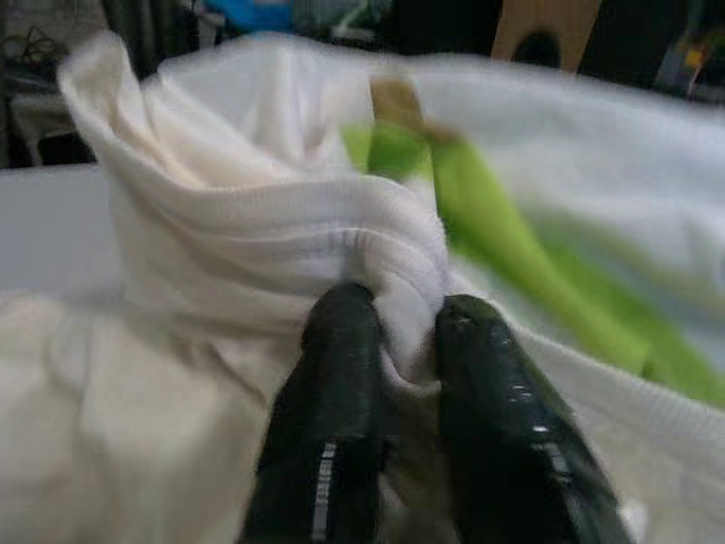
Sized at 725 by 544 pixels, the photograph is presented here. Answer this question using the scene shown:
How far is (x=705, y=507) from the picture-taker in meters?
0.08

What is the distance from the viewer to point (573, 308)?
0.10 m

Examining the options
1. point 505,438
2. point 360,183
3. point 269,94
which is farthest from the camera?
point 269,94

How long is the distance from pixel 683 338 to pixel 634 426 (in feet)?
0.08

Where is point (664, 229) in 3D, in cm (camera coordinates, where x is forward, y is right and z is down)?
(9.7, 6.2, -0.9)

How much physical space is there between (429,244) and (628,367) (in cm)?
4.6

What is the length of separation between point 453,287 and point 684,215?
0.170ft

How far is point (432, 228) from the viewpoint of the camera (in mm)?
92

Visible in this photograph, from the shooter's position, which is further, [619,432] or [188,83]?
[188,83]

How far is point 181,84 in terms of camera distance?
14.0 cm

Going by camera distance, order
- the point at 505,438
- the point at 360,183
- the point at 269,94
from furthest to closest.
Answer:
the point at 269,94
the point at 360,183
the point at 505,438

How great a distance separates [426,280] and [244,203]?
0.139 ft

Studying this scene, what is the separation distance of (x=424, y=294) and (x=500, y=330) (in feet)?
0.06

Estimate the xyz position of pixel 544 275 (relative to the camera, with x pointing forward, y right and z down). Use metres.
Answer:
(0.100, 0.038, 0.001)

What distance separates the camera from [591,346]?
0.09m

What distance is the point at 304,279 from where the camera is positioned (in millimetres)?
100

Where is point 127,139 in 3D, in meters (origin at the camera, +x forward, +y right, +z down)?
(0.121, -0.064, -0.035)

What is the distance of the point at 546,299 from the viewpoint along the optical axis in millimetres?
99

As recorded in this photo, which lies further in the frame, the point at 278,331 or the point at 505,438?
the point at 278,331

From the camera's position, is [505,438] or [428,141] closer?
[505,438]

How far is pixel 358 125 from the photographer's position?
124mm

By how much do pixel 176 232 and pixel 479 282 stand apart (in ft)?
0.24

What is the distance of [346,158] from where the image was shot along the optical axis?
118mm
